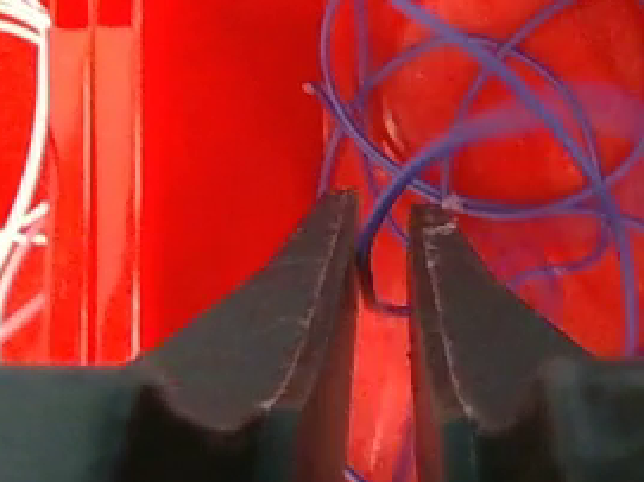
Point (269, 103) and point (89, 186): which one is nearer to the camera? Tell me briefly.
point (89, 186)
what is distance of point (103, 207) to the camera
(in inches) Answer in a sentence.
It's 6.1 inches away.
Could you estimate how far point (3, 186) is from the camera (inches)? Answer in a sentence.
It's 9.7 inches away.
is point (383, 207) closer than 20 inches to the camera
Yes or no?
Yes.
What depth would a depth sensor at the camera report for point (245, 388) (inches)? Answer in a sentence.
I'd say 3.1 inches.
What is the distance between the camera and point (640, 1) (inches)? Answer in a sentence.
Its depth is about 7.4 inches.
